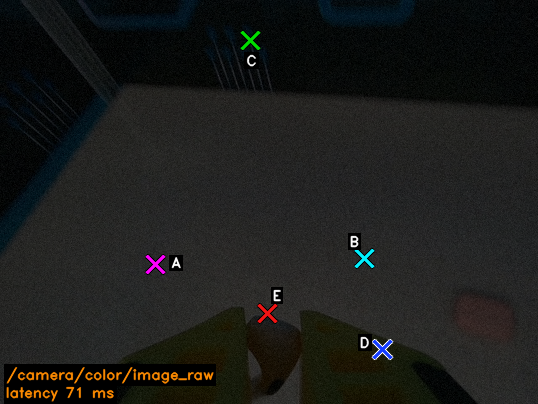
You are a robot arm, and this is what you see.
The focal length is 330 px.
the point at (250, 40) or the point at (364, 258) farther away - the point at (250, 40)
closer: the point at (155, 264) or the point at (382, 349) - the point at (382, 349)
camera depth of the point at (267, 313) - 0.436 m
